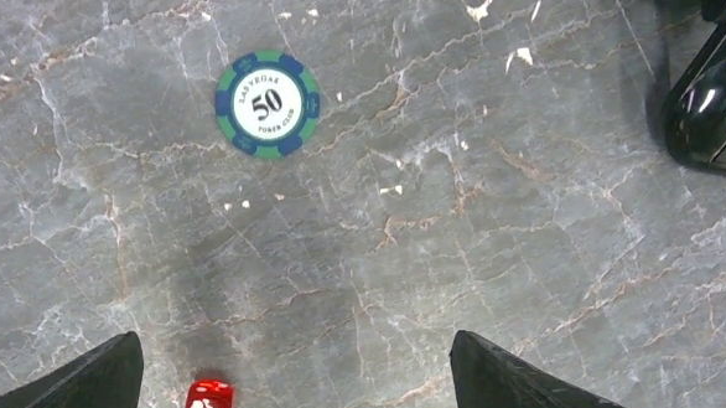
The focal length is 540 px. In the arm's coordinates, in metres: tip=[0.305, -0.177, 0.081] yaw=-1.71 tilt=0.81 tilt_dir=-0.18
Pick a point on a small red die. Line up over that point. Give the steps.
Small red die: pixel (208, 401)
Going straight down, the gripper lands at: (291, 313)
Error right in the image: about -0.032 m
Error up in the image: about -0.031 m
Image right, in the arm's axes = (cos(yaw), sin(yaw)) = (cos(-1.71), sin(-1.71)) = (-0.139, -0.990)
Image up, in the arm's axes = (-sin(yaw), cos(yaw)) = (0.990, -0.139)
Move = error right * image right + error up * image up = -0.032 * (-0.139, -0.990) + (-0.031) * (0.990, -0.139) = (-0.026, 0.036) m
Goal = tip + move = (0.305, -0.177) + (-0.026, 0.036) = (0.279, -0.141) m
Distance to move = sqrt((-0.026)^2 + 0.036^2) = 0.044 m
Lined up to begin with (within 0.02 m)? 0.044 >= 0.02, so no
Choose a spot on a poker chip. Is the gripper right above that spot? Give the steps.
Poker chip: pixel (266, 94)
Going straight down, the gripper lands at: (291, 313)
Error right in the image: about -0.008 m
Error up in the image: about 0.086 m
Image right, in the arm's axes = (cos(yaw), sin(yaw)) = (cos(-1.71), sin(-1.71)) = (-0.139, -0.990)
Image up, in the arm's axes = (-sin(yaw), cos(yaw)) = (0.990, -0.139)
Move = error right * image right + error up * image up = -0.008 * (-0.139, -0.990) + 0.086 * (0.990, -0.139) = (0.086, -0.004) m
Goal = tip + move = (0.305, -0.177) + (0.086, -0.004) = (0.391, -0.181) m
Distance to move = sqrt(0.086^2 + (-0.004)^2) = 0.086 m
Lined up (within 0.02 m)? 0.086 >= 0.02, so no
